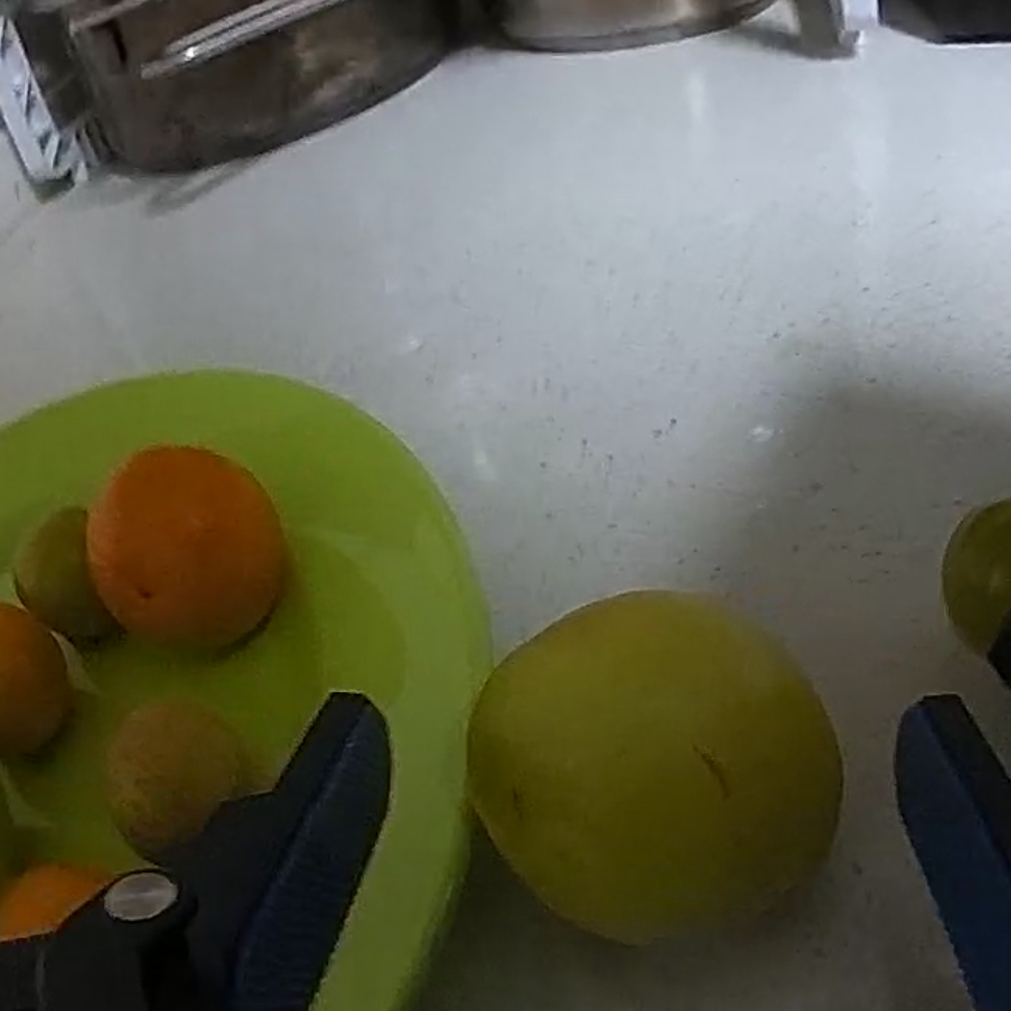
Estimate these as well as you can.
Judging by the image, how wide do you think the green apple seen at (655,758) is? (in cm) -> 4.5 cm
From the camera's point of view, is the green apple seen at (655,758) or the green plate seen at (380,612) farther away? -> the green plate
